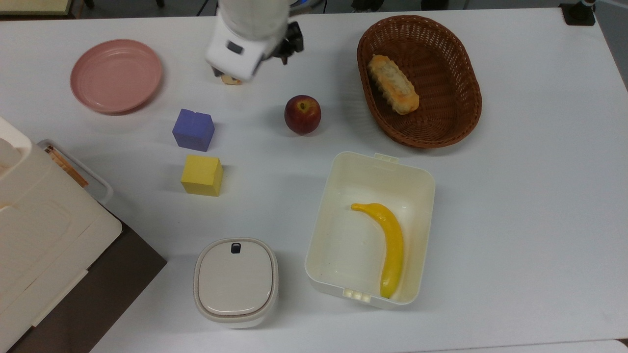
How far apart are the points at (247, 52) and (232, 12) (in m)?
0.07
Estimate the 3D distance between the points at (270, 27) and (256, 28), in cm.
1.7
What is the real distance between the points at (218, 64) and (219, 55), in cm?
1.2
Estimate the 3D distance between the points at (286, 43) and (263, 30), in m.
0.19
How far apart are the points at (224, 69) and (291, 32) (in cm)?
15.9
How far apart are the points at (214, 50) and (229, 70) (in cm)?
3.0
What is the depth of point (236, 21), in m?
0.52
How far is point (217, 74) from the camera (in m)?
0.70
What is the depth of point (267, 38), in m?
0.55
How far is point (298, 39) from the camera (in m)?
0.67
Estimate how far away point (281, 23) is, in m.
0.55
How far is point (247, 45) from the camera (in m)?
0.55
